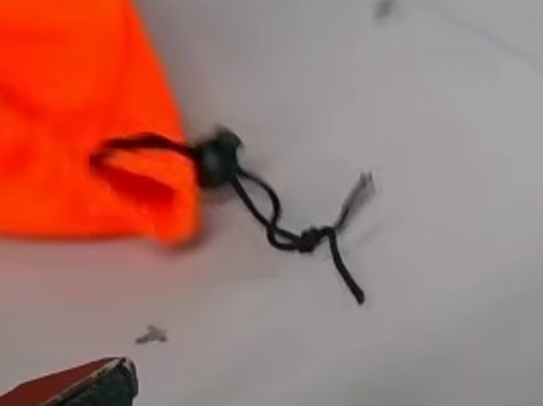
[request] The surface at [210, 173] to the surface at [466, 404], how far, in centimeters?
[reply] 10.8 centimetres.
[request] Which one is deeper in the image, the surface at [489, 80] or the surface at [155, 185]?
[reply] The surface at [489, 80].
[request] Find the distance between the surface at [334, 31] and the camera. In centimeters, please.
[reply] 34.6 centimetres.
[request] What's nearer the camera in this picture, the surface at [466, 404] or the surface at [210, 173]?
[reply] The surface at [466, 404].
[request] From where this photo was taken, how far away is the surface at [397, 244], in centimeters?
[reply] 25.5 centimetres.
[request] How far apart are the surface at [397, 244] and the surface at [245, 297] in real space, point to point, in centimeters?
[reply] 5.3 centimetres.
[request] Tell me the distance between the surface at [155, 185] and the surface at [489, 80]. In centimeters, please.
[reply] 15.1 centimetres.
